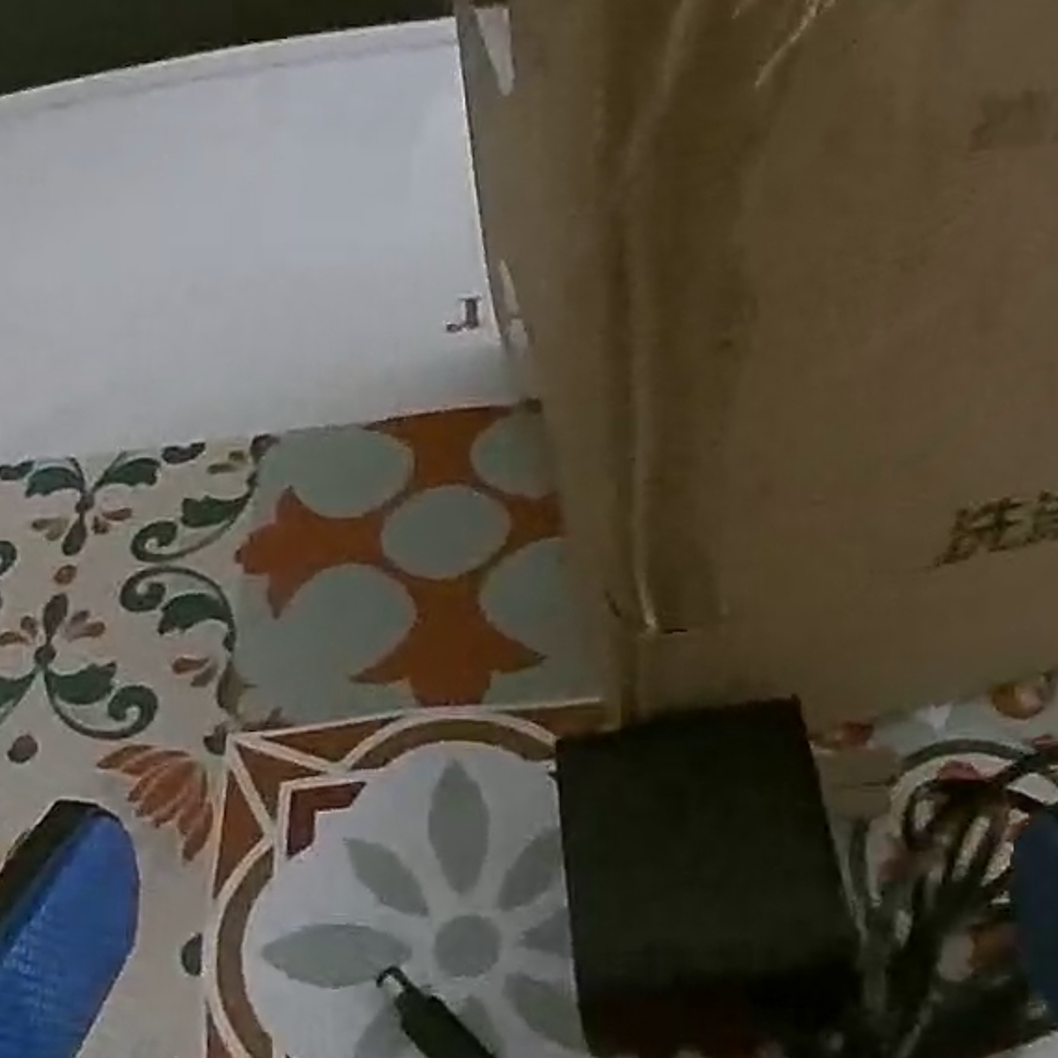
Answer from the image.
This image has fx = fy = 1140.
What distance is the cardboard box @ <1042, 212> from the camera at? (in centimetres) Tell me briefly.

The depth at the cardboard box @ <1042, 212> is 12.8 centimeters.

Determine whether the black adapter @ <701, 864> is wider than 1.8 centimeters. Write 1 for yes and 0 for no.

1

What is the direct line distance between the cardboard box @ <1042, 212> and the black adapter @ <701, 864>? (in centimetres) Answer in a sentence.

The distance of the cardboard box @ <1042, 212> from the black adapter @ <701, 864> is about 10.3 centimeters.

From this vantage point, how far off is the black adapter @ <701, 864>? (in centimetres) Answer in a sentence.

Relative to the camera, the black adapter @ <701, 864> sits at a depth of 16.3 centimeters.

